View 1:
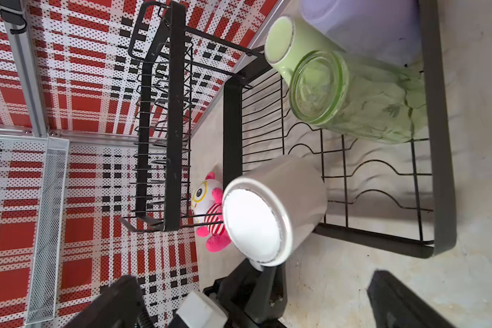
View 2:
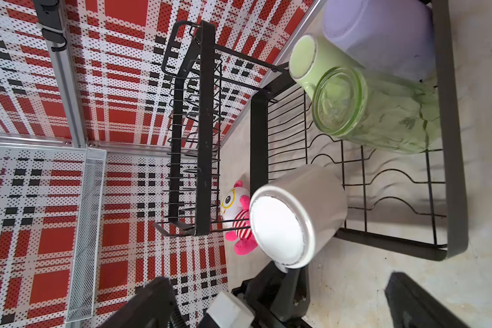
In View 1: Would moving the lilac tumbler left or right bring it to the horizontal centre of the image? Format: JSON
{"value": "left"}
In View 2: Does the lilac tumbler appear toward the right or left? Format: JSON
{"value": "right"}
